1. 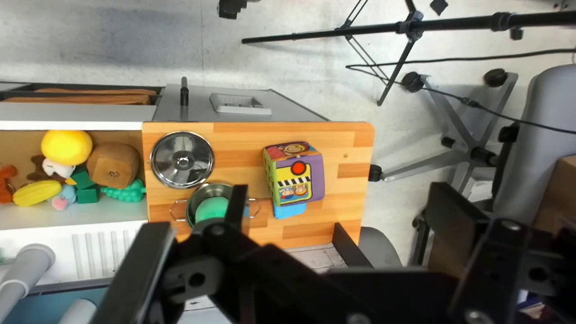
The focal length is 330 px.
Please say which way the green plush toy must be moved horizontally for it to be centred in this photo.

right

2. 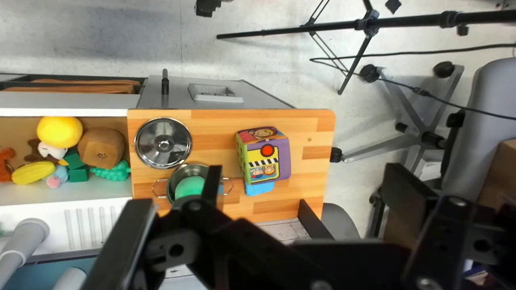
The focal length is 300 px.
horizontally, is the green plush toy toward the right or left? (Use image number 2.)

left

